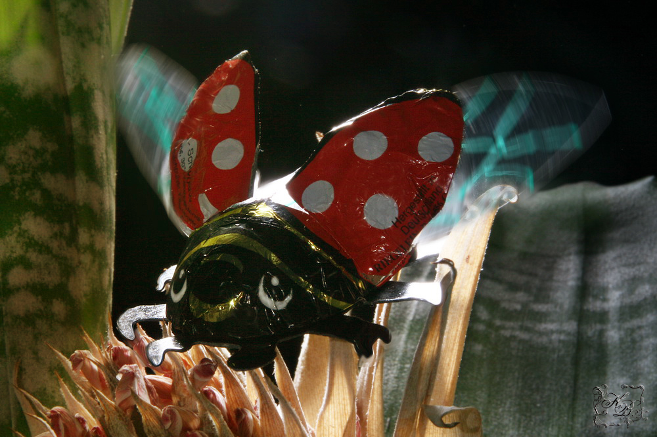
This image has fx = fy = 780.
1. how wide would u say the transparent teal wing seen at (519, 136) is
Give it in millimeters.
About 19 millimeters.
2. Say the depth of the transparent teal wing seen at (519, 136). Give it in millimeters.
About 116 millimeters.
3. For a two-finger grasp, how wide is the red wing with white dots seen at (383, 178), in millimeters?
About 19 millimeters.
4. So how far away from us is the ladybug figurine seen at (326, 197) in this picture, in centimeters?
About 11.0 centimeters.
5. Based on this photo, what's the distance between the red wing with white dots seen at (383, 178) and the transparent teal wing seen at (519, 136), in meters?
About 0.022 meters.
